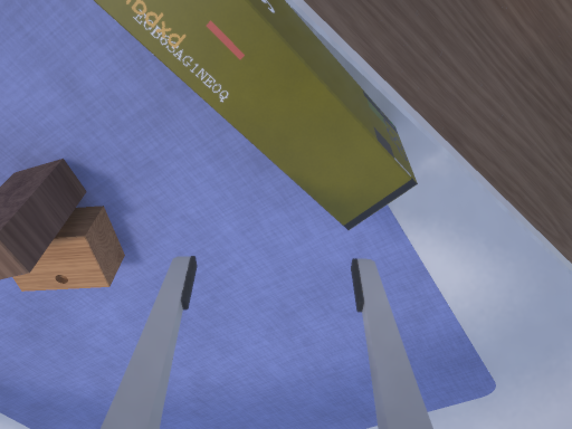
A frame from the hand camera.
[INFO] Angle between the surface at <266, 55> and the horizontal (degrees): 0
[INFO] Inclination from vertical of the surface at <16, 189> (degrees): 0
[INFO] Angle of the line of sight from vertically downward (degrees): 37
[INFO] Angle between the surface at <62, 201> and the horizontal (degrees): 90
